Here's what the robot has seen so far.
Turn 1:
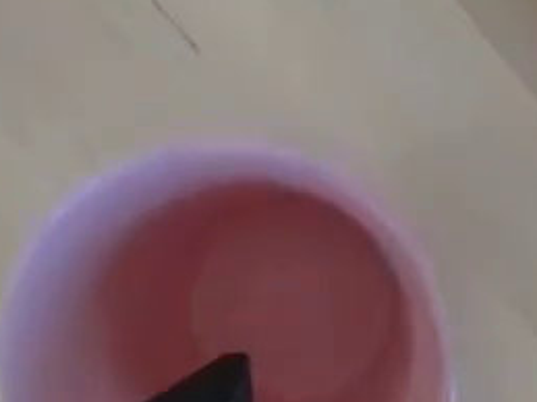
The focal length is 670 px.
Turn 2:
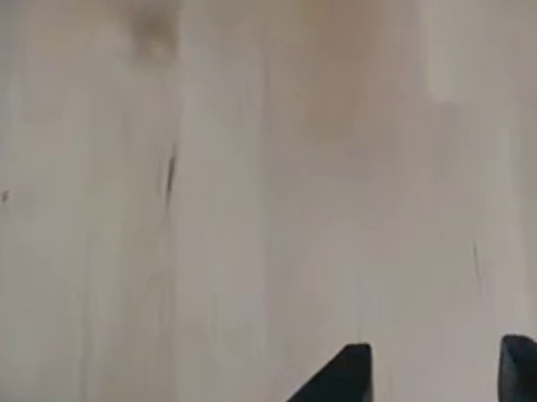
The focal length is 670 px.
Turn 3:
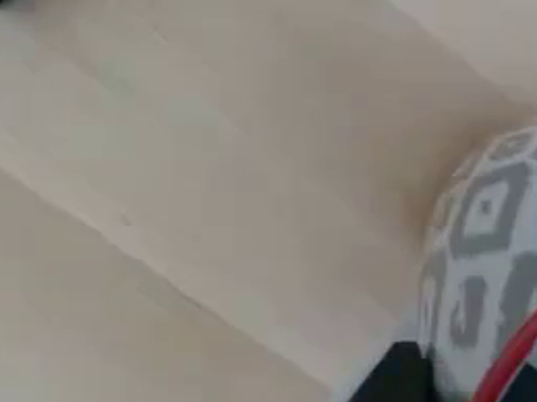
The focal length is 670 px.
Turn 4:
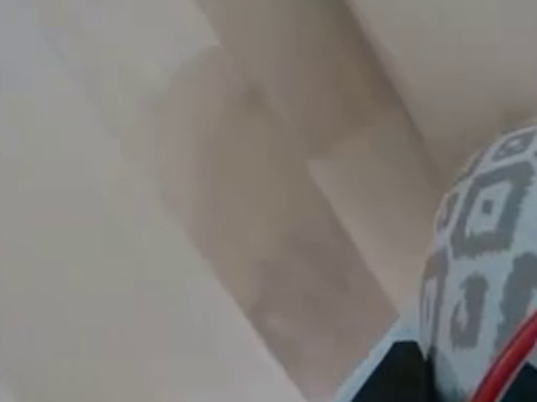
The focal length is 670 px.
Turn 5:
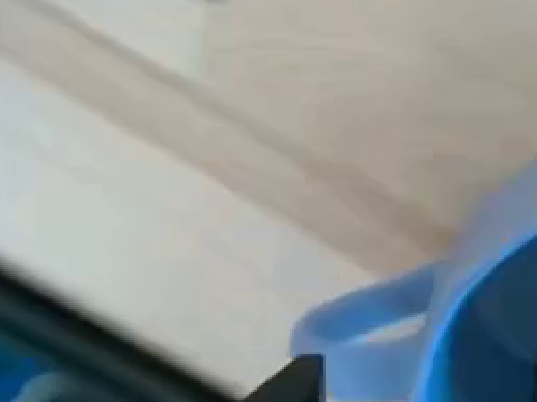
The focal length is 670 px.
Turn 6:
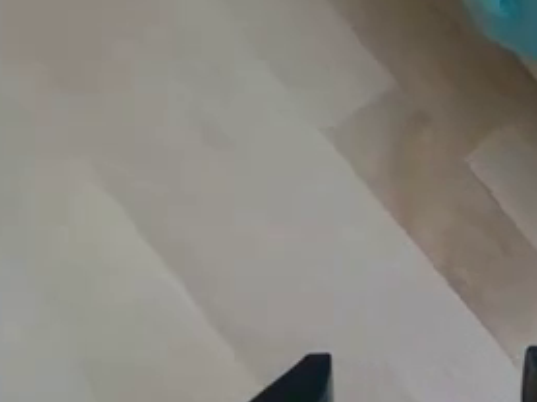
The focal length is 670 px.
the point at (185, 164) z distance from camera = 303 mm
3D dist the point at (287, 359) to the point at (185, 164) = 96 mm
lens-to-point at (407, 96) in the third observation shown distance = 175 mm
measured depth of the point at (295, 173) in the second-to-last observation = 225 mm
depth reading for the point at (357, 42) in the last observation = 335 mm
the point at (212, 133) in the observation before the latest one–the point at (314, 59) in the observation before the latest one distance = 42 mm
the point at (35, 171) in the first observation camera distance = 235 mm
